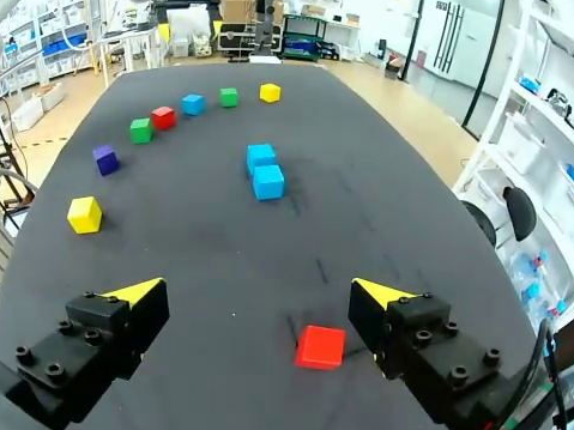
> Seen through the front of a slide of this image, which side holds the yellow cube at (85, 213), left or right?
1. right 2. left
2
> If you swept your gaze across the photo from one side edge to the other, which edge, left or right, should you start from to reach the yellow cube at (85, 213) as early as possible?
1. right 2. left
2
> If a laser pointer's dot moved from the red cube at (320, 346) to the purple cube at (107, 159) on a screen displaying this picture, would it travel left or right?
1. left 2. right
1
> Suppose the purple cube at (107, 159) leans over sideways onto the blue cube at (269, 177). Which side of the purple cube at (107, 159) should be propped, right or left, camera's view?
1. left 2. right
2
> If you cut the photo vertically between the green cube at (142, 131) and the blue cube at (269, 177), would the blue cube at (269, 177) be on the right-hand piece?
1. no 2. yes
2
